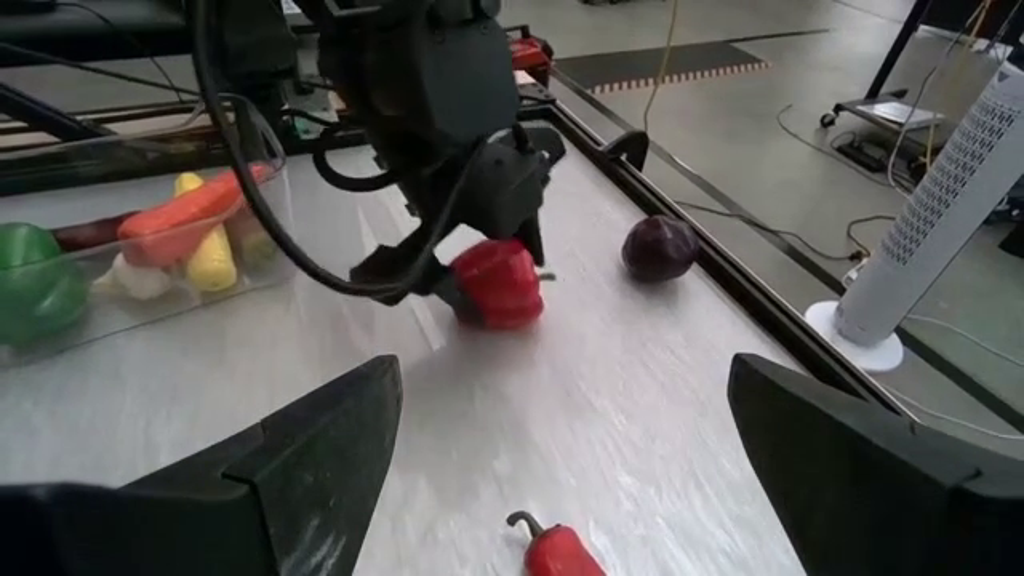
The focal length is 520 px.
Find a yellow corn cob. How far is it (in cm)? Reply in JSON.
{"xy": [212, 272], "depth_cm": 41.5}
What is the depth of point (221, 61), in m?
0.523
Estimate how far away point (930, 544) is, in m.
0.061
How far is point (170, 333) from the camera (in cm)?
41.2
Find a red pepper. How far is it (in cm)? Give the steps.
Pixel: (496, 272)
Endpoints: (462, 288), (540, 280)
Size in pixels = sqrt((540 - 462)^2 + (288 - 280)^2) = 78 px
Actual size ≈ 6.1 cm
Distance from the camera = focal length * actual size / size in pixels = 520 * 6.1 / 78 = 40.7 cm
